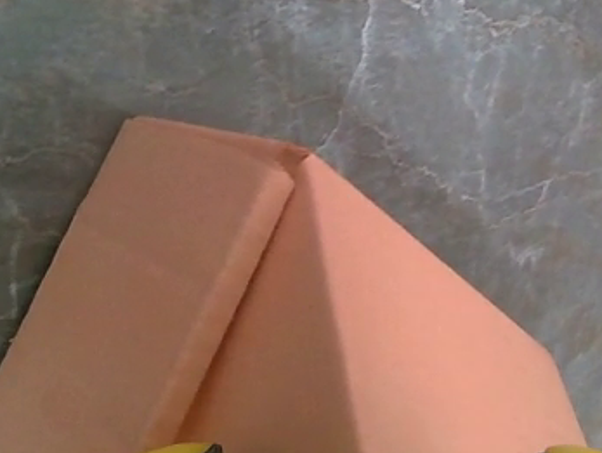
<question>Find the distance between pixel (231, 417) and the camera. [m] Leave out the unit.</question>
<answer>0.097</answer>
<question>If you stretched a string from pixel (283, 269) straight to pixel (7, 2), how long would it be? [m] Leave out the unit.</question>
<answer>0.059</answer>
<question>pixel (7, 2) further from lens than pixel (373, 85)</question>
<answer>No.</answer>
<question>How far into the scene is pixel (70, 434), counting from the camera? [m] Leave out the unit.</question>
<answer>0.106</answer>
